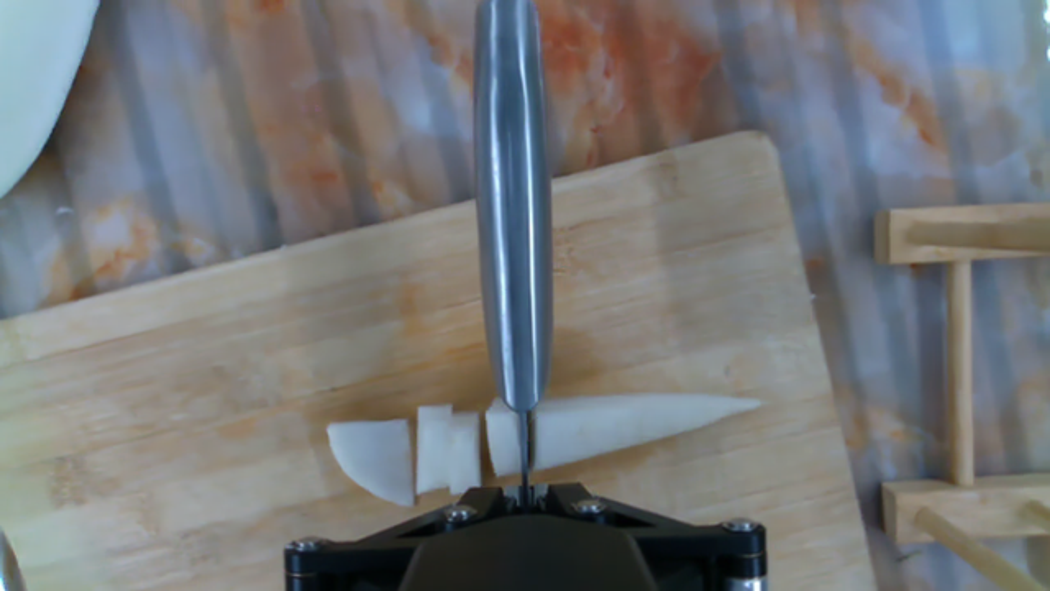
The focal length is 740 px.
- Give me the depth of the grey handle at pixel (527, 296). I need it in m.
- 0.170 m
- Quick check: width of the white radish at pixel (369, 444), in m?
- 0.027 m
